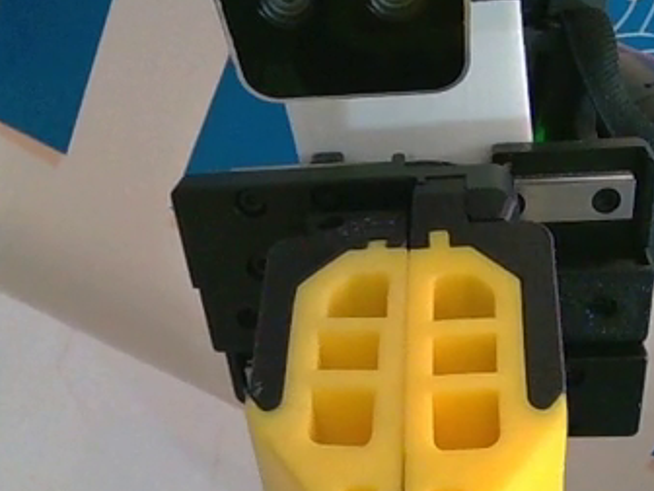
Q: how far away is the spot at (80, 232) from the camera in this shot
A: Around 78.5cm.
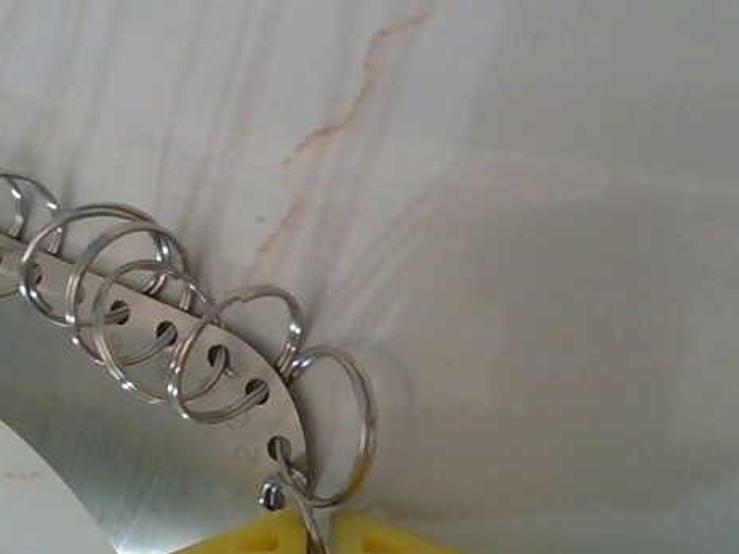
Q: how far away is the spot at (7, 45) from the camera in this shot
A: Around 11.2cm.
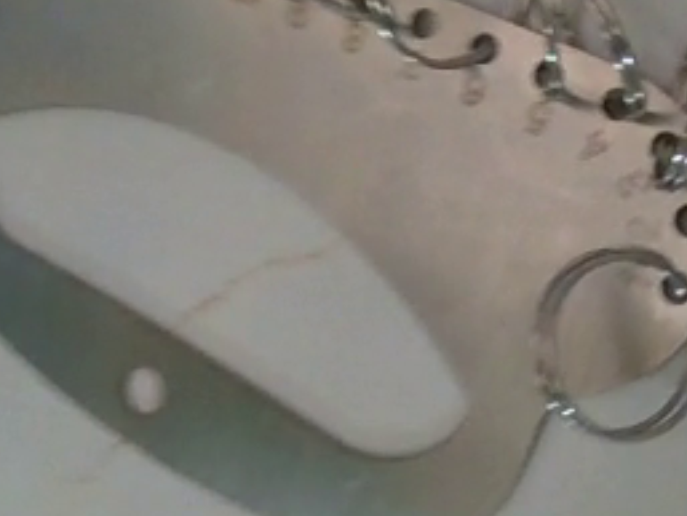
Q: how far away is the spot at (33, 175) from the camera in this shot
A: Around 18.5cm.
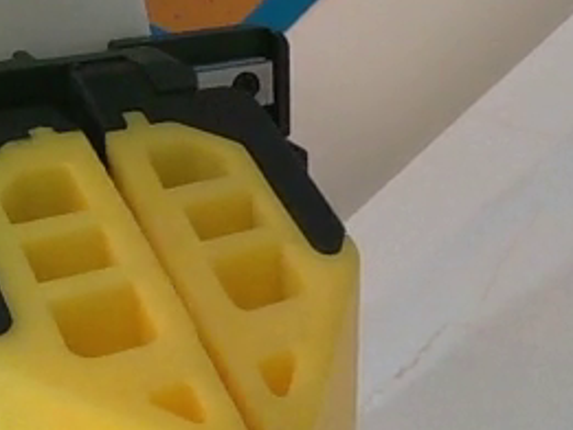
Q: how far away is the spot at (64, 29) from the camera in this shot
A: Around 15.0cm.
